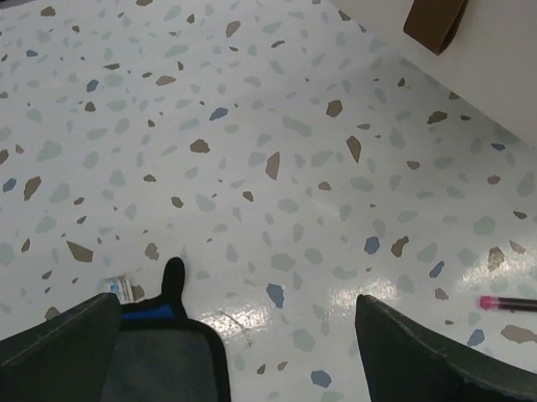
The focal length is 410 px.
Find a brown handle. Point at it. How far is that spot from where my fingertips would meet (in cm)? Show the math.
Where the fingertips would meet: at (236, 303), depth ~ 14.8 cm
Brown handle: at (440, 3), depth ~ 16.3 cm
Ahead = object depth - fingertip depth = 16.3 - 14.8 = 1.5 cm
Right of the fingertips ~ 8.2 cm
Down from the fingertips ~ -11.9 cm
Total distance = sqrt(ahead**2 + right**2 + down**2) = sqrt(1.5**2 + 8.2**2 + (-11.9)**2) = 14.5 cm
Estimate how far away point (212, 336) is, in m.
0.325
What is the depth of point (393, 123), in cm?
36.5
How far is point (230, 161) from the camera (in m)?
0.375
